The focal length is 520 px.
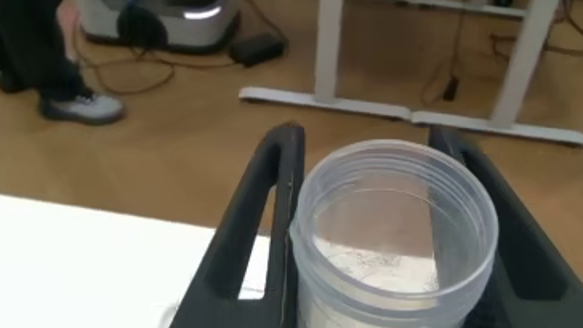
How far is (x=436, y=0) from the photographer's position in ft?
8.12

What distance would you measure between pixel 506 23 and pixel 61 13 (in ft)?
6.53

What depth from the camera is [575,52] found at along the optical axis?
84.95 inches

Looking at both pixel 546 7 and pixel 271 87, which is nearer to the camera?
pixel 546 7

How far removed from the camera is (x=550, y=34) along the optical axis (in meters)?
2.27

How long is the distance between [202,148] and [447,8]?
4.860ft

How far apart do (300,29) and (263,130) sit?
729mm

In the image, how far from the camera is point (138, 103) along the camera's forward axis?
5.928ft

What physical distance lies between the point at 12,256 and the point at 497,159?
58.32 inches

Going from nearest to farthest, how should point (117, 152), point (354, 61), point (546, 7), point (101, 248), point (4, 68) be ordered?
point (101, 248)
point (546, 7)
point (117, 152)
point (4, 68)
point (354, 61)

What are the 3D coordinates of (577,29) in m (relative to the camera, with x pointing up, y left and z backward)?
(0.624, -1.326, -2.315)

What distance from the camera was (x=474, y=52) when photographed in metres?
2.14

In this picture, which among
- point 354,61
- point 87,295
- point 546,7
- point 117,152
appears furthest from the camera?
point 354,61

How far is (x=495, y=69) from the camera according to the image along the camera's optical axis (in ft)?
6.68

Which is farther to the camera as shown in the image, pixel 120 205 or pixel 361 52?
pixel 361 52

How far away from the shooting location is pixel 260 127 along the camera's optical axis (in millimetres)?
1719

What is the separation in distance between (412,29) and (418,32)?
0.04m

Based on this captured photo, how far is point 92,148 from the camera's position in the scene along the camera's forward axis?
5.336ft

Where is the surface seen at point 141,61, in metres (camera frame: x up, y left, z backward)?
(0.389, 0.564, -2.012)

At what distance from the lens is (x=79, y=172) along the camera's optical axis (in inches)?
60.78

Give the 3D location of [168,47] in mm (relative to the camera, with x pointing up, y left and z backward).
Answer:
(454, 472, -2056)

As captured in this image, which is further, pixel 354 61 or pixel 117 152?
pixel 354 61

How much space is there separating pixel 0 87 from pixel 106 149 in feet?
1.72
